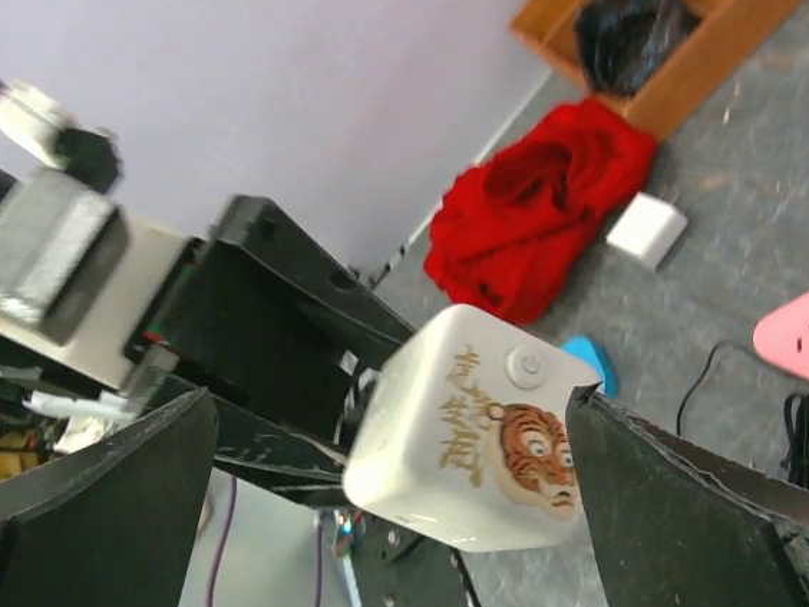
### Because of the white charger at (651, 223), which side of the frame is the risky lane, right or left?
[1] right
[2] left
[1]

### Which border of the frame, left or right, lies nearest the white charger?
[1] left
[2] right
[2]

